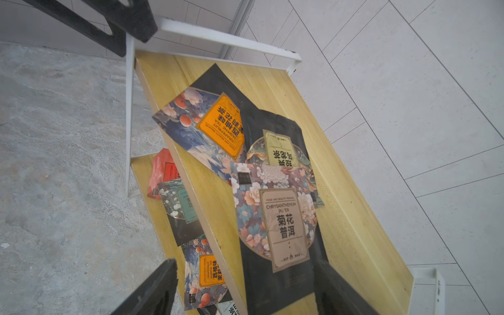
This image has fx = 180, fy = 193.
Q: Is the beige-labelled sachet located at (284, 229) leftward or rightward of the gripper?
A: right
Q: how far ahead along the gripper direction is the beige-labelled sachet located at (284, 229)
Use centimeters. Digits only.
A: 3.4
